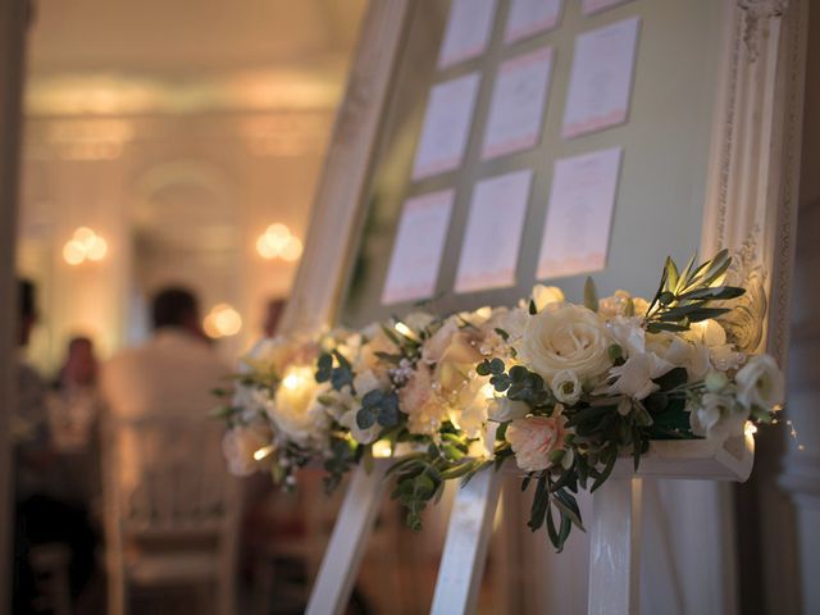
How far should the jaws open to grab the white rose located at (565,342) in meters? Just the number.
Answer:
0.08
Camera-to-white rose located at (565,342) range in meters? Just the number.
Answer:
1.55
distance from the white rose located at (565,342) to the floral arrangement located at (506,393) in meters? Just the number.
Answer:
0.09
